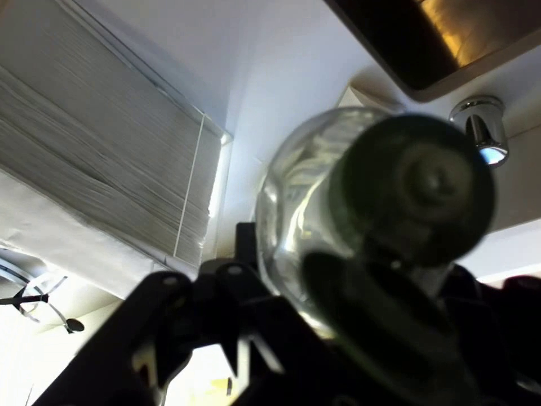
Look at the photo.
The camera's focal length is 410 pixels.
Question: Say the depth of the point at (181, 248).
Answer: 377mm

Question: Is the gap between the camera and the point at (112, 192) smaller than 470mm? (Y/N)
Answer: Y

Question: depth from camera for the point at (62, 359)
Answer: 1144mm

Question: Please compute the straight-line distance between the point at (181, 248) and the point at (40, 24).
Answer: 220mm

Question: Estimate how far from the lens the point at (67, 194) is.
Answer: 300mm

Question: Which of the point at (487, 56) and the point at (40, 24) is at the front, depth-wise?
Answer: The point at (40, 24)

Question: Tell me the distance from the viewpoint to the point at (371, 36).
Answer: 376mm

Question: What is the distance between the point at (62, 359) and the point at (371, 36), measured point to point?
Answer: 1189mm

